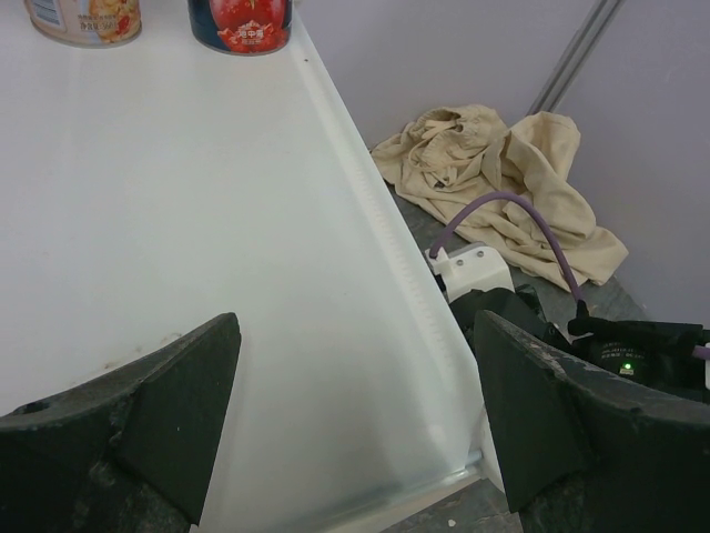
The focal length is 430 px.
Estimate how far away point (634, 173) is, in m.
0.728
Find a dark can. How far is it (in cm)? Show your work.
Pixel: (235, 27)
Edge pixels: (192, 27), (290, 27)
Size in pixels = 290 - 192 = 98 px
Real size ≈ 6.7 cm
Distance from the camera = focal length * real size / size in pixels = 430 * 6.7 / 98 = 29.4 cm
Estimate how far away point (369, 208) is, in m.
0.231
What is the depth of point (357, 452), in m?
0.155
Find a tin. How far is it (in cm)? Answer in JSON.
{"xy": [84, 22], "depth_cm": 26.0}
